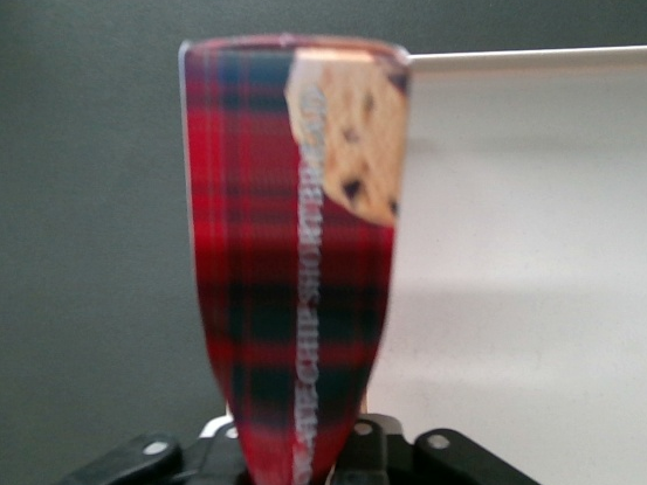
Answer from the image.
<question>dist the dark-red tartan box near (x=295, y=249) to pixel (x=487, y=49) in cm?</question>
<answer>about 20.1 centimetres</answer>
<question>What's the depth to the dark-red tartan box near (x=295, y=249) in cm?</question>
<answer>about 8.2 centimetres</answer>
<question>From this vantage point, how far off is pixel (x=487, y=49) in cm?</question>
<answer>about 23.1 centimetres</answer>
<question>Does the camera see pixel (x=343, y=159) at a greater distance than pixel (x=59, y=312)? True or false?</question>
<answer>false</answer>
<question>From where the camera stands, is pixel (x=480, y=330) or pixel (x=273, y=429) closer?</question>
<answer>pixel (x=273, y=429)</answer>
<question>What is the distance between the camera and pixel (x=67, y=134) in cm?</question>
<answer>about 25.8 centimetres</answer>
